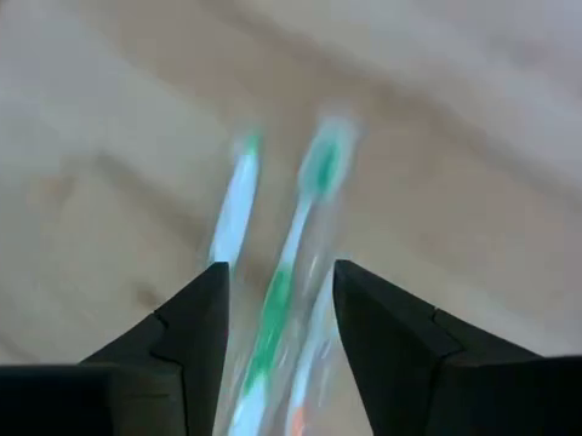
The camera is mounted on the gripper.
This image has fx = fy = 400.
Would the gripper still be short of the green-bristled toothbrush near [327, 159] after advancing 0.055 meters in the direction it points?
Yes
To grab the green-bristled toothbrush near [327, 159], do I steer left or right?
right
